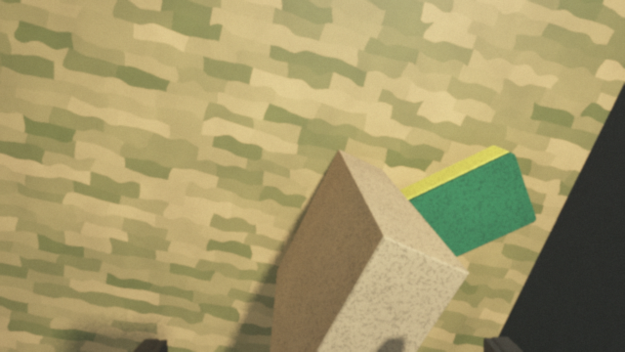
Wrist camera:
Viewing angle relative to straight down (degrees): 17
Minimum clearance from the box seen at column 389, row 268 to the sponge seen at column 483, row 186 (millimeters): 17
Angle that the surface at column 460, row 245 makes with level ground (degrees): 0
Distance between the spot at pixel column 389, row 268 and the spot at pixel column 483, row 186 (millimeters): 187
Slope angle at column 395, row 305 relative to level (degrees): 0
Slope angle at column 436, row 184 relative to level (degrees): 88
